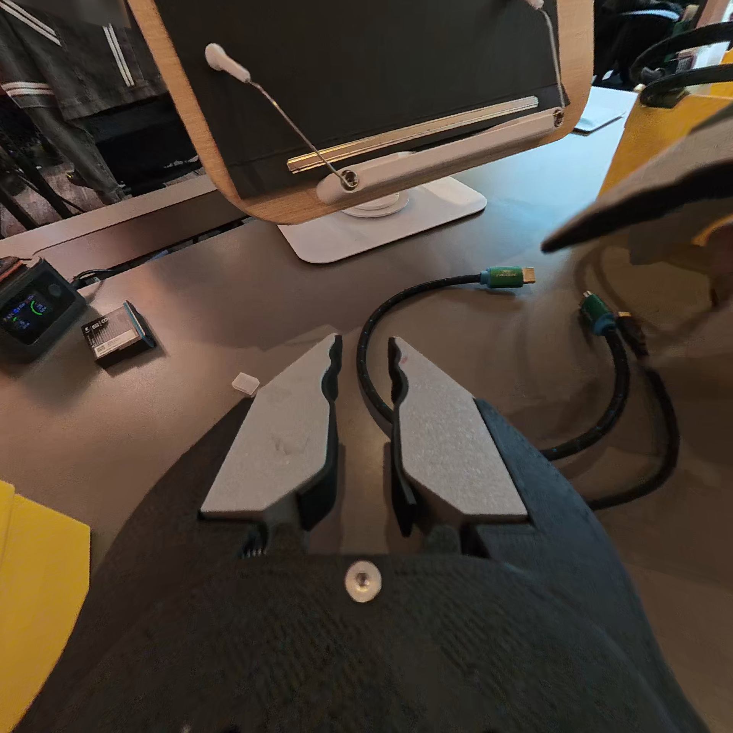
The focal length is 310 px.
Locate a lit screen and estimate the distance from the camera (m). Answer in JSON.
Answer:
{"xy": [31, 314], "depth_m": 0.236}

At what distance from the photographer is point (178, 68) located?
16.3 centimetres

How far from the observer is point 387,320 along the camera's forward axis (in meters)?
0.248

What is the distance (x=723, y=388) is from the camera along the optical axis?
0.632ft

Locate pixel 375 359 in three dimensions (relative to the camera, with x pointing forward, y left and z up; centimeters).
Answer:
(22.5, -0.7, 0.5)

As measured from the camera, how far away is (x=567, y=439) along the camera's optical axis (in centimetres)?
17.9

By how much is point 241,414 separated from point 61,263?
1.292 ft

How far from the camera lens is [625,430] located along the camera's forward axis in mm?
181

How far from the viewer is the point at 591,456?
173 millimetres

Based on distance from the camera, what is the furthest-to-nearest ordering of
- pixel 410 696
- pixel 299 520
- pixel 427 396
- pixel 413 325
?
1. pixel 413 325
2. pixel 427 396
3. pixel 299 520
4. pixel 410 696

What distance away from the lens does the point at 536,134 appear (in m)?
0.240

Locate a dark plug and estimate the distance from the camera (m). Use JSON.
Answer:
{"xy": [633, 331], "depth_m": 0.211}

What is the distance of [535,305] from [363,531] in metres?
0.212

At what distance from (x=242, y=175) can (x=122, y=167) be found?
1.800 metres

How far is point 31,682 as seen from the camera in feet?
0.344

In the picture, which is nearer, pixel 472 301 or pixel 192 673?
pixel 192 673

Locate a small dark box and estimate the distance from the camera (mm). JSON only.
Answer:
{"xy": [117, 335], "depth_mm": 239}

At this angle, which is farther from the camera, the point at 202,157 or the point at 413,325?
the point at 413,325

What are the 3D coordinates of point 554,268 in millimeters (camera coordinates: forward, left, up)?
(274, -167, 87)

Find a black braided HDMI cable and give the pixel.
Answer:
(361, 351)

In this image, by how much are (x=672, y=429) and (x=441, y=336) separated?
143mm
